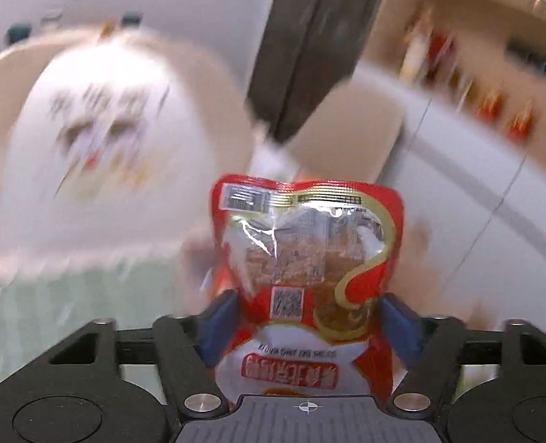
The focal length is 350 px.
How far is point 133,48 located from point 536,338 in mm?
633

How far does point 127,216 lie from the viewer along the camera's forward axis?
46.7 cm

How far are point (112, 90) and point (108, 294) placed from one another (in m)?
0.278

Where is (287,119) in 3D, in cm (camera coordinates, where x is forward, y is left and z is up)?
(189.6, -7.1, 55.8)

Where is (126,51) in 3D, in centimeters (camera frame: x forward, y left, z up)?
(49.8, 24.6, 27.4)

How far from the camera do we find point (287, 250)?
143 mm

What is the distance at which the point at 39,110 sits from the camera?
385 millimetres

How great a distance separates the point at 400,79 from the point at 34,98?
1.247 m

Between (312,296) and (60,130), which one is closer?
(312,296)

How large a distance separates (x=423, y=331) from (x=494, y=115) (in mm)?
1378

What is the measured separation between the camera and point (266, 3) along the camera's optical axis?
183.6 cm

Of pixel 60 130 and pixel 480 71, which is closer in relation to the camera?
pixel 60 130

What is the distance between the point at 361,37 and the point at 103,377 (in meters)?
1.620

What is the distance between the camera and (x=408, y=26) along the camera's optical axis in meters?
1.324

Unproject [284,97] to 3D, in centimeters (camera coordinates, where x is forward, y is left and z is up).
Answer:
(188.0, -5.4, 68.4)

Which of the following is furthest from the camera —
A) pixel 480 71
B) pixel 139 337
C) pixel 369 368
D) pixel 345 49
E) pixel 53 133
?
pixel 345 49

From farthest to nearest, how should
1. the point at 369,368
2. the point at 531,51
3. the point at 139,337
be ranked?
the point at 531,51
the point at 369,368
the point at 139,337

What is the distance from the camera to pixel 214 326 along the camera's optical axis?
0.113 metres

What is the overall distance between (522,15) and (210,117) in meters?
1.258

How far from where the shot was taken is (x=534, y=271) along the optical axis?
0.892 meters

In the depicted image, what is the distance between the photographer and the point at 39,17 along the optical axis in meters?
1.271

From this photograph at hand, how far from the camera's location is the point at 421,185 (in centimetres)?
123.2

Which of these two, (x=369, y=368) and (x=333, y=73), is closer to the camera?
(x=369, y=368)
